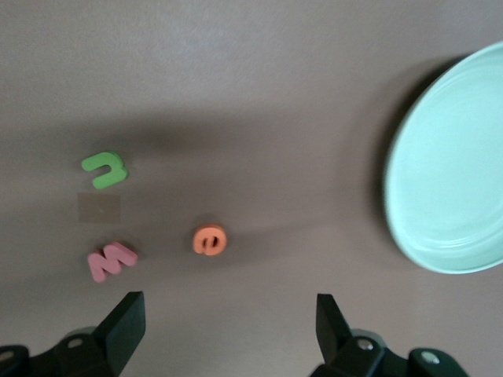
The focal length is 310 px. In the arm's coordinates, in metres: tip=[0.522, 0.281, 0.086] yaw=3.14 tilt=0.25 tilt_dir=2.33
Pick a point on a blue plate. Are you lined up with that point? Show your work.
Blue plate: at (444, 168)
Where the gripper would land: (220, 234)
Offset right in the image ≈ 0.197 m
Offset up in the image ≈ 0.043 m
Image right, in the arm's axes = (cos(yaw), sin(yaw)) = (cos(3.14), sin(3.14)) = (-1.000, 0.002)
Image up, in the arm's axes = (-sin(yaw), cos(yaw)) = (-0.002, -1.000)
Move = offset right × image right + offset up × image up = 0.197 × (-1.000, 0.002) + 0.043 × (-0.002, -1.000) = (-0.197, -0.043) m
New position = tip + move = (0.522, 0.281) + (-0.197, -0.043) = (0.325, 0.238) m
Length of the move = √((-0.197)² + (-0.043)²) = 0.202 m
Lined up (within 0.02 m)? 0.202 ≥ 0.02, so no
